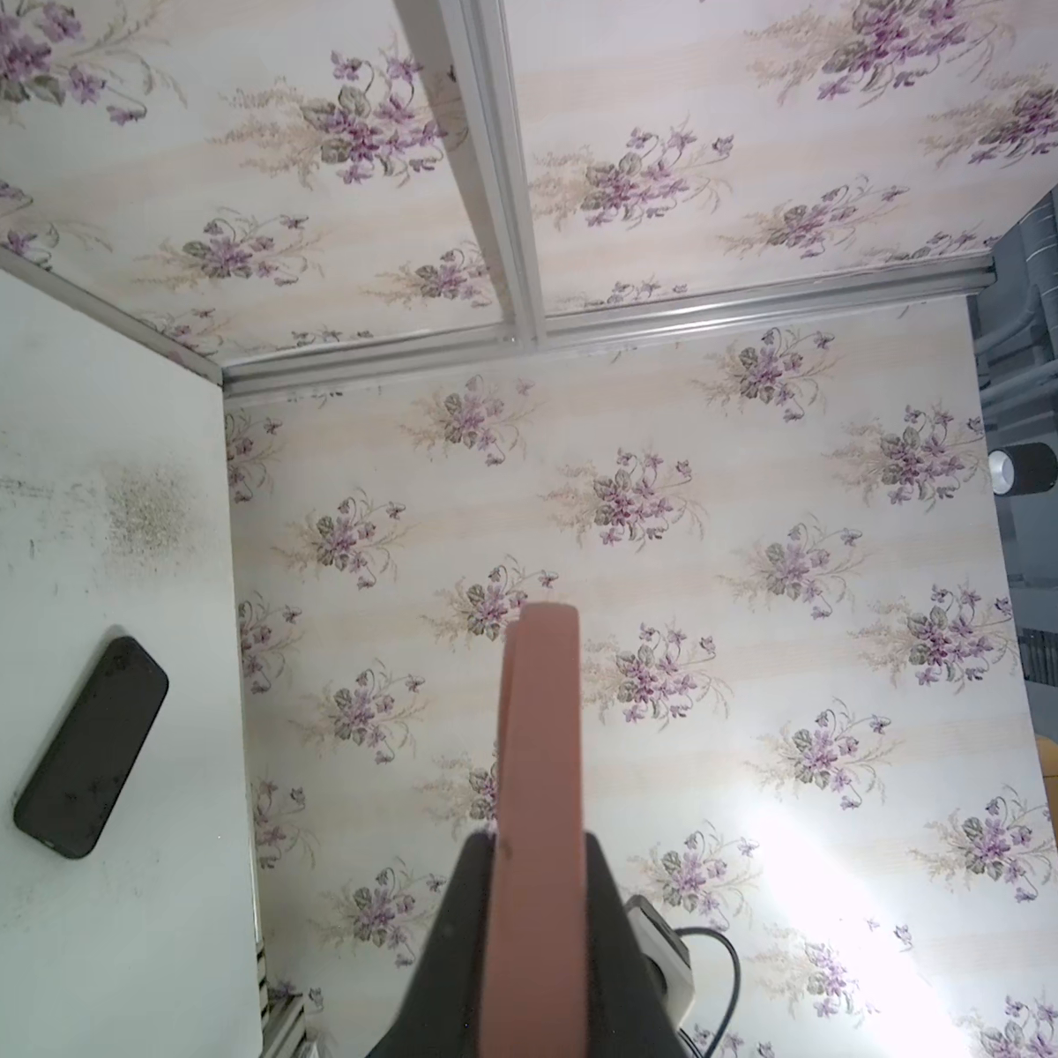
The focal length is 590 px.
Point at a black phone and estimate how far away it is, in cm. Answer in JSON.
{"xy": [62, 809], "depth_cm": 43.5}
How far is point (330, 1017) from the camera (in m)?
0.751
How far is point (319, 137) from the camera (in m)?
0.447
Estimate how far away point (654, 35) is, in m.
0.402
